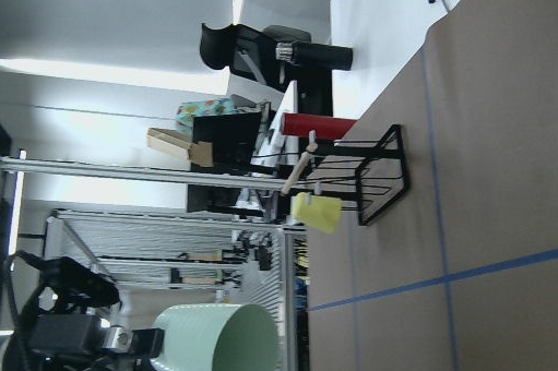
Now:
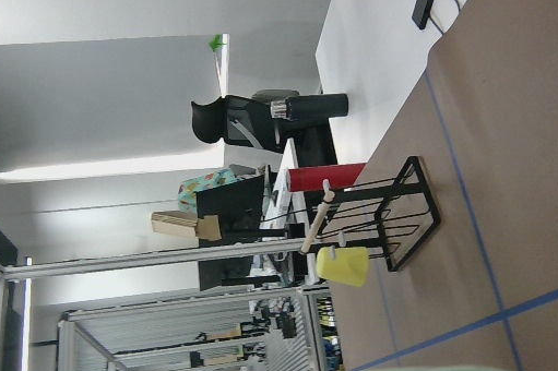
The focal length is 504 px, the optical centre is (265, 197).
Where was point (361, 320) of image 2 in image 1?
[328, 263]
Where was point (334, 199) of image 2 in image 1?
[317, 150]
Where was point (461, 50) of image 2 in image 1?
[457, 35]
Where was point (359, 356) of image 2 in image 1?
[322, 296]
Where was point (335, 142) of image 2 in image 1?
[334, 94]
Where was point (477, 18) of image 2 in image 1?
[477, 7]
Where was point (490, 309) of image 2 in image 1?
[437, 272]
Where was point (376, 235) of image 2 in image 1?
[353, 190]
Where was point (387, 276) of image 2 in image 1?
[356, 228]
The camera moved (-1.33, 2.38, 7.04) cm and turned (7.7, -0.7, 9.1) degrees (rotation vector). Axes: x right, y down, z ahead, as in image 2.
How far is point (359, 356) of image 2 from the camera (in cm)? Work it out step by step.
In image 1: (322, 296)
Lens distortion: small
Corrected for the turn = (322, 296) rotated by (-7.7, 0.7, -9.1) degrees = (351, 357)
Disparity in x = 351 - 359 = -8 px, too small to triangulate
Depth ~ 128.0 cm
